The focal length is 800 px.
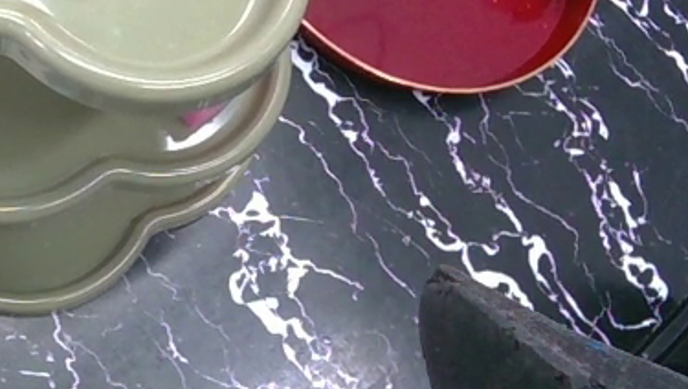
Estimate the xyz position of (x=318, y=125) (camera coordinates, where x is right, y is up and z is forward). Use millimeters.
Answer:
(-20, 48, 557)

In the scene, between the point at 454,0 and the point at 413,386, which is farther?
the point at 454,0

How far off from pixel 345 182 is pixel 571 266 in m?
0.181

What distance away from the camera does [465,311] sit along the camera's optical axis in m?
0.131

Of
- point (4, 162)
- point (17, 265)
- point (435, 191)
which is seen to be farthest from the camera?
point (435, 191)

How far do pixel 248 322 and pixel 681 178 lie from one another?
372mm

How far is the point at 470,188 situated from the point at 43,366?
1.052 ft

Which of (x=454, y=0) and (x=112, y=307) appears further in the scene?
(x=454, y=0)

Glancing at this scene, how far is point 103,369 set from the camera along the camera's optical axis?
46.1 centimetres

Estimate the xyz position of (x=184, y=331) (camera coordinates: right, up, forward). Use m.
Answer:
(-0.100, -0.085, 0.487)

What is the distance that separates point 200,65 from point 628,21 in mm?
519

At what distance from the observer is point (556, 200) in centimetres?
62.2

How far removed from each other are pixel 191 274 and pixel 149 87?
0.264m

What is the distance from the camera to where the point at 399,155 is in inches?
22.72

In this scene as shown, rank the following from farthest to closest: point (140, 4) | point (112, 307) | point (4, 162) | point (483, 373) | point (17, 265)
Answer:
point (112, 307), point (17, 265), point (4, 162), point (140, 4), point (483, 373)

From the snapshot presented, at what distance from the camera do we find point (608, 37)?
26.74 inches

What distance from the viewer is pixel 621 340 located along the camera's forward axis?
0.615m

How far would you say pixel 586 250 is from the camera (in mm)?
622

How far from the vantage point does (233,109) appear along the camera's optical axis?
38.9cm

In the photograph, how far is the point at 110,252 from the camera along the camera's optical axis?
1.532 feet

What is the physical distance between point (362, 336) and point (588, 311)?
0.581 ft

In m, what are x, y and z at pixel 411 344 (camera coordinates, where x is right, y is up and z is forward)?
(0.042, -0.099, 0.548)
